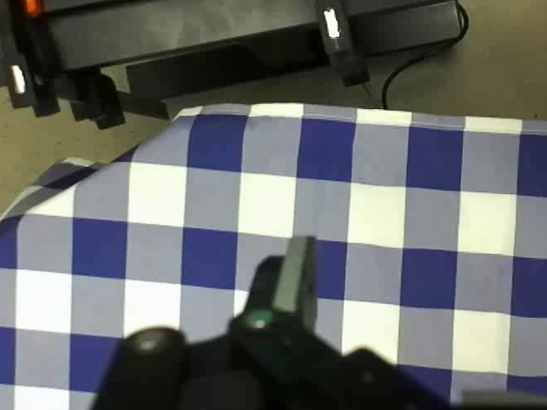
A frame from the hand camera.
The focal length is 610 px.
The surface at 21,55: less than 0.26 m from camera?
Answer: No
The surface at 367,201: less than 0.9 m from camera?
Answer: Yes
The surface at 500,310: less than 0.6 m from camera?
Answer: Yes
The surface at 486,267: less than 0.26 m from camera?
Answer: No
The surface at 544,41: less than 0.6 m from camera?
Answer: No
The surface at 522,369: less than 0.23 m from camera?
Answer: No
